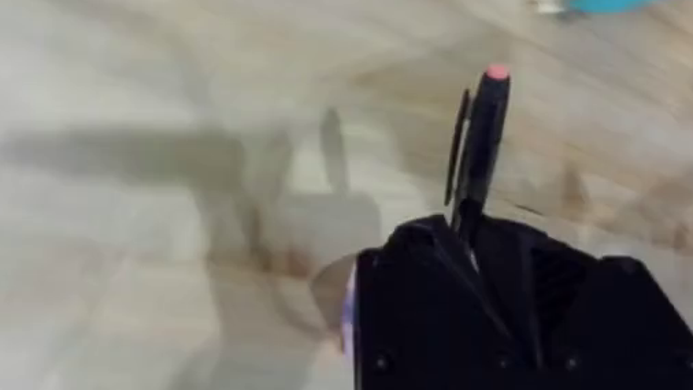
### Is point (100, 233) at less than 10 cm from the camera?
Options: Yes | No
No

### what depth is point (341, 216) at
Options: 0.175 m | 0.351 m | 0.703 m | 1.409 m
0.351 m

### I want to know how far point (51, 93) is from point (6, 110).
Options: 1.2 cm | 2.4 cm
2.4 cm

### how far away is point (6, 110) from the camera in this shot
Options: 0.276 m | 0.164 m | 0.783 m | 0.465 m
0.276 m

